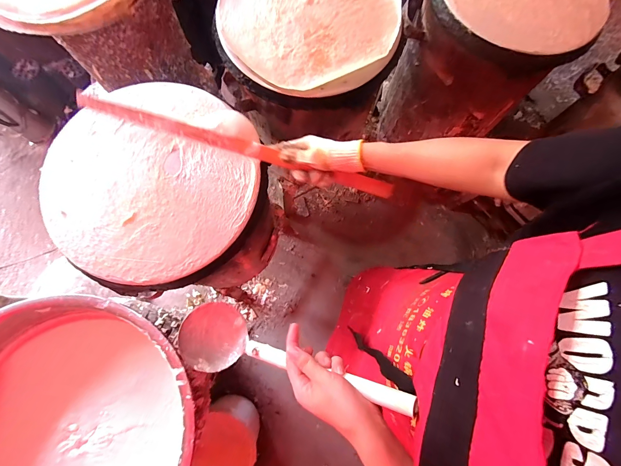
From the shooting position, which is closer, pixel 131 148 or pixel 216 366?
pixel 216 366

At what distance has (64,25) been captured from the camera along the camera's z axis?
58.8 centimetres

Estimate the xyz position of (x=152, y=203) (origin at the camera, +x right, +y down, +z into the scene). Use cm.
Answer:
(-27.3, -5.1, 52.2)

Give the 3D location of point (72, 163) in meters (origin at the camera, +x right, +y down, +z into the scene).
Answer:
(-0.431, -0.126, 0.544)

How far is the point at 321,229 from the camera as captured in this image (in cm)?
142.7

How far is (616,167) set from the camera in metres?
0.23

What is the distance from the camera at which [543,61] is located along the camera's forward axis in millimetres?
634

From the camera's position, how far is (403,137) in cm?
106.5

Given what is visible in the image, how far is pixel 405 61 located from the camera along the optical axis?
0.88 metres

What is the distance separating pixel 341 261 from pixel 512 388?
1.21m

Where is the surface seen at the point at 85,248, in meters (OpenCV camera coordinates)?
(-0.382, 0.026, 0.511)

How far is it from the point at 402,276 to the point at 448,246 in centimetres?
91.1

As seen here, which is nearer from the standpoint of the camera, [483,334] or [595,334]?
[595,334]

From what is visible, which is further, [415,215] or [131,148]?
[415,215]

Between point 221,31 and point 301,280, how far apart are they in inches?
39.20

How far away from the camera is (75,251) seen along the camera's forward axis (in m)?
0.51

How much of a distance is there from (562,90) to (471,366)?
5.941ft

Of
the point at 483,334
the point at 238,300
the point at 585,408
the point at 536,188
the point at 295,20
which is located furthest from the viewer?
the point at 238,300

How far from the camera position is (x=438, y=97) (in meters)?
0.83

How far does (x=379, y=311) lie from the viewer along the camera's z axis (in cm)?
59.9

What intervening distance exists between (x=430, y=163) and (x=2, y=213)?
1.84 metres

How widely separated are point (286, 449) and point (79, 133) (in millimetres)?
1334

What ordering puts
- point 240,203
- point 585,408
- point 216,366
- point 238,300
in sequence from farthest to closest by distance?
point 238,300
point 240,203
point 216,366
point 585,408
